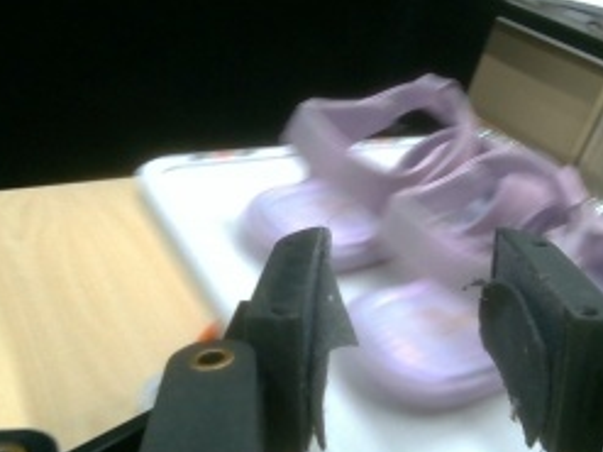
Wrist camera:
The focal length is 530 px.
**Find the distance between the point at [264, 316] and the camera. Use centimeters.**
7.2 cm

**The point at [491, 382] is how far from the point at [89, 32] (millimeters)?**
906 mm

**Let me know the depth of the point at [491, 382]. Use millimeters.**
171 mm

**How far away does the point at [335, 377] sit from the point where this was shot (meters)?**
0.172 m

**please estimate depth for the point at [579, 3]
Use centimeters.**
163.7 cm

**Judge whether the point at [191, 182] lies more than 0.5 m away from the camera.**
No

